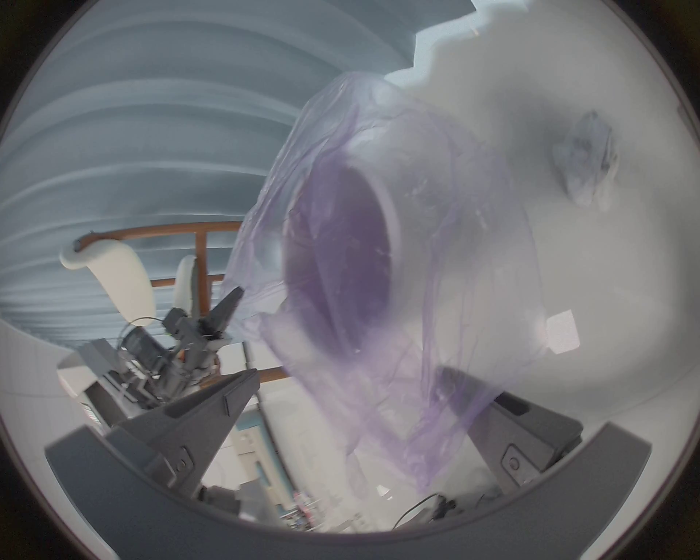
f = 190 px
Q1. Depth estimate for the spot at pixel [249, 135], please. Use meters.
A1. 0.376 m.

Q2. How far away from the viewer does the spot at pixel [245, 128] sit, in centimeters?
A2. 36.3 cm.

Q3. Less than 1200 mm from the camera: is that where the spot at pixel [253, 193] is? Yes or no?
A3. Yes.

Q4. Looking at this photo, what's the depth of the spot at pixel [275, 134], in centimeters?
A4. 41.3 cm.

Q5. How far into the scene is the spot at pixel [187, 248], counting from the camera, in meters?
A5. 0.586 m.

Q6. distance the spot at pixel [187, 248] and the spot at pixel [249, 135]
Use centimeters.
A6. 49.2 cm.

